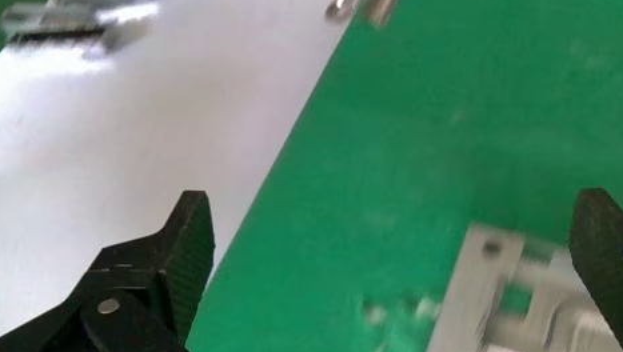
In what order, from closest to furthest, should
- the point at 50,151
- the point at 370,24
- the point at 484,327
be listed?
the point at 484,327, the point at 370,24, the point at 50,151

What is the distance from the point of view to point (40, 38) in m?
0.573

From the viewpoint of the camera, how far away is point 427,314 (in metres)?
0.246

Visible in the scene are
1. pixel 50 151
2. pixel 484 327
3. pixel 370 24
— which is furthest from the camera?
pixel 50 151

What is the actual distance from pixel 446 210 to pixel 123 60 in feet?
1.273

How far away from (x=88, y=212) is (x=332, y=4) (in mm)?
269

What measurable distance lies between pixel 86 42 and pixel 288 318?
0.397 m

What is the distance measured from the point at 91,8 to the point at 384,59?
37.6cm

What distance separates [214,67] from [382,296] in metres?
0.318

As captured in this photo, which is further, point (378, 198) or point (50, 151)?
point (50, 151)

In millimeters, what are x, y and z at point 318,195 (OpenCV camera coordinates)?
(4, 10, 298)

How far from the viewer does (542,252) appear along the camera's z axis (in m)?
0.242

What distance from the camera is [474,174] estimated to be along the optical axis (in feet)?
0.911

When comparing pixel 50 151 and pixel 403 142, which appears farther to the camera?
pixel 50 151

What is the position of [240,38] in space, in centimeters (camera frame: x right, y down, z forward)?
(-6.3, -12.4, 52.7)

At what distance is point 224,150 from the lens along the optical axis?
0.449 m

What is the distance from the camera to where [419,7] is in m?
0.353

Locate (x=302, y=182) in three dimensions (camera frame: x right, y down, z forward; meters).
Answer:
(-0.004, 0.003, 0.305)

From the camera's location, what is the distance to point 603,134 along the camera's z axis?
269 millimetres

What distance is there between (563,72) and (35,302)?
0.376 m

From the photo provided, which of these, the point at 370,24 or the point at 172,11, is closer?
the point at 370,24

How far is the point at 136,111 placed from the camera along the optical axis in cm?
50.4

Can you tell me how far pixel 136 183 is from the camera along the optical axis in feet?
1.493
